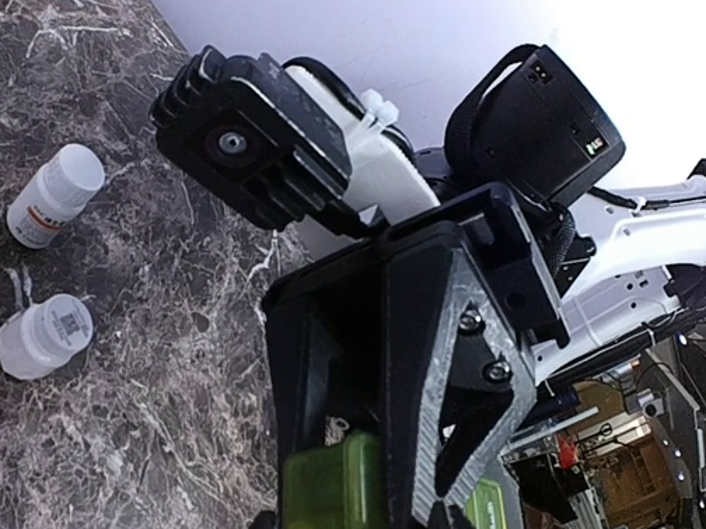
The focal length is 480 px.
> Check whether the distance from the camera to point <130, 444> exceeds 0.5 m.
Nope
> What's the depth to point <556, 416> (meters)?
About 0.810 m
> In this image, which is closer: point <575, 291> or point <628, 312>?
Point <575, 291>
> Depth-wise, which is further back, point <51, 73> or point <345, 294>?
Point <51, 73>
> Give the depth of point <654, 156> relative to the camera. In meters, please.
About 0.597 m
